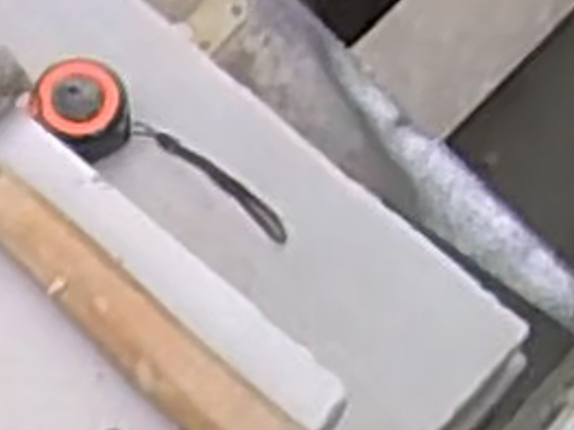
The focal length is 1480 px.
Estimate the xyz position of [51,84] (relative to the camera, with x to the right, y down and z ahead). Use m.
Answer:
(-0.168, -0.093, 1.049)

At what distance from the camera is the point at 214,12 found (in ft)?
4.217

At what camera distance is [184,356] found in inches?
29.66

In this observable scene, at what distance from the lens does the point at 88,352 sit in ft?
2.534

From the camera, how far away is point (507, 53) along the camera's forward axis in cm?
131.5

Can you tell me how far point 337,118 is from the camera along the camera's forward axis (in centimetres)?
128.5

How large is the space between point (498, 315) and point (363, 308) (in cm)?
9.1

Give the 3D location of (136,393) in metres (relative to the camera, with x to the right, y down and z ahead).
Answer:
(-0.078, 0.092, 0.765)

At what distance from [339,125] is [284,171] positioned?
222 millimetres

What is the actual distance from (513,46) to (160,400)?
671mm

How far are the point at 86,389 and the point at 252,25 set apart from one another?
578mm

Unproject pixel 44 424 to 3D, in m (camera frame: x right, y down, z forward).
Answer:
(-0.125, 0.109, 0.764)

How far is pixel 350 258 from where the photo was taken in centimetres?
105.1

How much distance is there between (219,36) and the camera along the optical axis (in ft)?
4.193

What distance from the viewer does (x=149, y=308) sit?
762 mm

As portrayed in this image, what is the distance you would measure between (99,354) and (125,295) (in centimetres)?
3.5

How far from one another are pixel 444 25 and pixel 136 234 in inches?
24.07

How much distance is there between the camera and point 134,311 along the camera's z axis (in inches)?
29.99
